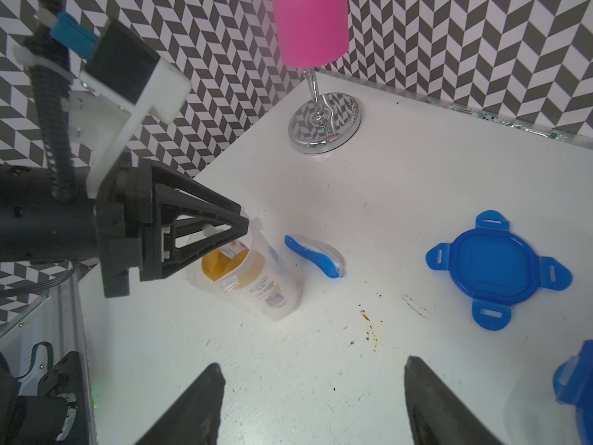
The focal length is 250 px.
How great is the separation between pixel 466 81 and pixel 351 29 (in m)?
0.243

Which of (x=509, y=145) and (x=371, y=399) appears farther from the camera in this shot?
(x=509, y=145)

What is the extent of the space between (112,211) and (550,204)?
438mm

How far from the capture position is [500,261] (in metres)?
0.270

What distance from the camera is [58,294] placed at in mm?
509

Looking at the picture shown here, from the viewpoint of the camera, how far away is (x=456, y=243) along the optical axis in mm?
294

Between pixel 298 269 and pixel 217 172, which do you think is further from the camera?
pixel 217 172

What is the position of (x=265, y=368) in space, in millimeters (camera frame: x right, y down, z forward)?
(-38, 166, 296)

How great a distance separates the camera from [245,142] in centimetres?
57.6

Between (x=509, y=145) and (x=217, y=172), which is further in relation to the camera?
(x=217, y=172)

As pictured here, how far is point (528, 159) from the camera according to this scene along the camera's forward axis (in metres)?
0.334

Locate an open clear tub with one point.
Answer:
(255, 283)

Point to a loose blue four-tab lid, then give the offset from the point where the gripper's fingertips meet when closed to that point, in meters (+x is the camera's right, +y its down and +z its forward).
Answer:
(498, 266), offset (0.220, -0.009, 0.175)

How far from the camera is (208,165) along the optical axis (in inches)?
24.86

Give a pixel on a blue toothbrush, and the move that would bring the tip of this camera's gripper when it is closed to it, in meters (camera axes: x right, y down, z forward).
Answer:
(314, 256), offset (0.025, -0.010, 0.245)

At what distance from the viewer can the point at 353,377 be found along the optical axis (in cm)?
26.1

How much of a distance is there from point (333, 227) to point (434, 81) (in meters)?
0.300

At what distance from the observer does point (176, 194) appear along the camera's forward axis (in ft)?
0.604

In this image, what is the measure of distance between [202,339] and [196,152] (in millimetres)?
413

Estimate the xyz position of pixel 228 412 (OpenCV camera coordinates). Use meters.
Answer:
(-0.080, 0.208, 0.282)
